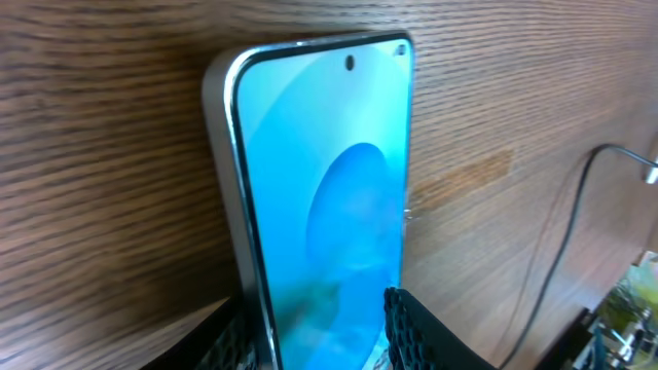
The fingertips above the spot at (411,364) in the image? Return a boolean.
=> true
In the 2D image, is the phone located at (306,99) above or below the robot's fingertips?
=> above
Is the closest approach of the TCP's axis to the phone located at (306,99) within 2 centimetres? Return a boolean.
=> false
